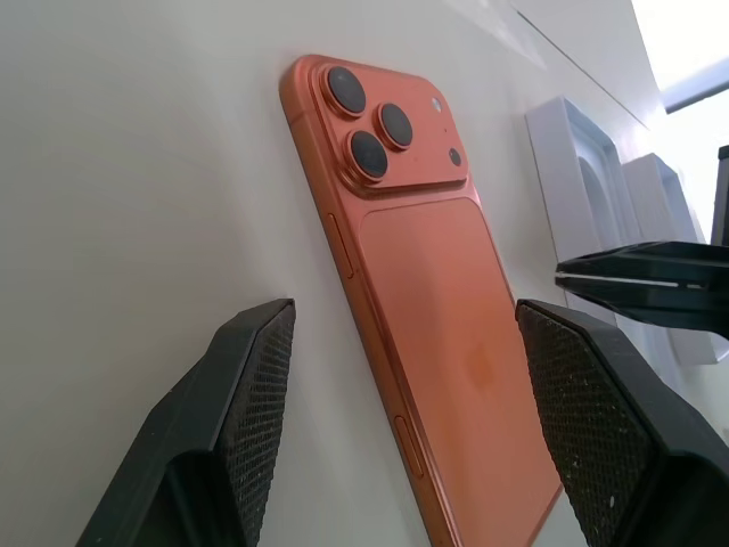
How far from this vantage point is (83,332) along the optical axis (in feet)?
0.25

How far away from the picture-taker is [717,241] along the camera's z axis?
0.18 meters

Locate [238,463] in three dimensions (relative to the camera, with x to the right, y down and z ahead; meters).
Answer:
(-0.018, 0.027, 0.064)

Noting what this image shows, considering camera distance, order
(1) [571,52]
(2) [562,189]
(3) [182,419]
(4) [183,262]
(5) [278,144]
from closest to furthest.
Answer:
(3) [182,419] → (4) [183,262] → (5) [278,144] → (2) [562,189] → (1) [571,52]

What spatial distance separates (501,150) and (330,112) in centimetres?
13.4

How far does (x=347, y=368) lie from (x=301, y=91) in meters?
0.07

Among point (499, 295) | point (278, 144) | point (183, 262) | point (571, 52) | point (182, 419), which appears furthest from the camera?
point (571, 52)

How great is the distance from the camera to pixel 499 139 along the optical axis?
8.96 inches

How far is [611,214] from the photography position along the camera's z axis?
12.49 inches

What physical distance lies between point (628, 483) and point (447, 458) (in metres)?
0.06

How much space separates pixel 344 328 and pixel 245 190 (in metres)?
0.04

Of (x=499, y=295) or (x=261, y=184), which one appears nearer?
(x=261, y=184)

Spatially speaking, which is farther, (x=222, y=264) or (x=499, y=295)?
(x=499, y=295)

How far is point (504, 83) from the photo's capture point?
250mm

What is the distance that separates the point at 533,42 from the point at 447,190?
220 mm

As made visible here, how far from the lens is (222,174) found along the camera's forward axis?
10.3 centimetres

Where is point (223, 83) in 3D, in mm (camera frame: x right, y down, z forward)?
(-35, -47, 110)

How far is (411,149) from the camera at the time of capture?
141 millimetres

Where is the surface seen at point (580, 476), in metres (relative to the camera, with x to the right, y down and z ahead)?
(0.036, 0.033, 0.073)

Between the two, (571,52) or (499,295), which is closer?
(499,295)

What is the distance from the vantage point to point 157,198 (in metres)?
0.09

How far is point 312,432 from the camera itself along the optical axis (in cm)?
10.1
